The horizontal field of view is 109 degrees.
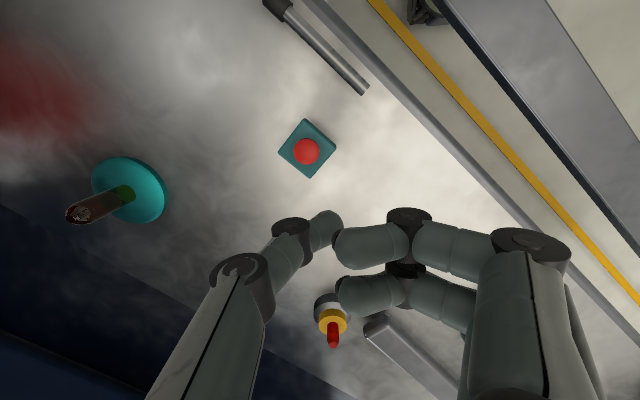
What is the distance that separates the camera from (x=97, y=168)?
1.060ft

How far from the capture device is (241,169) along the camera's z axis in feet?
1.094

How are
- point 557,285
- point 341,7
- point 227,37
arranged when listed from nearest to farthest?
point 557,285 < point 227,37 < point 341,7

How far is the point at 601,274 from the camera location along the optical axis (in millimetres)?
1476

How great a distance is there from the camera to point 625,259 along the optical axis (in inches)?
56.24

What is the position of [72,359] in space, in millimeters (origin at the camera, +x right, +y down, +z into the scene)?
(-610, 393, 573)

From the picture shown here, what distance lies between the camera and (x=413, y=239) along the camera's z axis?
82mm

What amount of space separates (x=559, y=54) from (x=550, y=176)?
3.972 feet

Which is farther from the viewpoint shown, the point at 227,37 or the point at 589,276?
the point at 589,276

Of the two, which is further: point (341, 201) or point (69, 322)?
point (69, 322)

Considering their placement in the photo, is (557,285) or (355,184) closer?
(557,285)

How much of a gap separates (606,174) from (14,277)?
1.192 metres

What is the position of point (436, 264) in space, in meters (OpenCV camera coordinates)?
(0.039, 0.022, 0.078)

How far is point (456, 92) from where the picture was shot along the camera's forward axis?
1075mm

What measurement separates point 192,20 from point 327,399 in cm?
83.1

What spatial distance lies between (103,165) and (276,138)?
0.796 feet

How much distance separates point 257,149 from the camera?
322 millimetres

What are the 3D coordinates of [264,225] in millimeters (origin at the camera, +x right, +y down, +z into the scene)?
(-88, 40, 368)

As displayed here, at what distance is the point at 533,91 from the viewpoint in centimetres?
39.4

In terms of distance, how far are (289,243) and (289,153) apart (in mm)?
217

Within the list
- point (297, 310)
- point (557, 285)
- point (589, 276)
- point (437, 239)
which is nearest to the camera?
point (557, 285)

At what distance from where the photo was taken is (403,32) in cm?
99.0

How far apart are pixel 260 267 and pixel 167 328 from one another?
608 millimetres
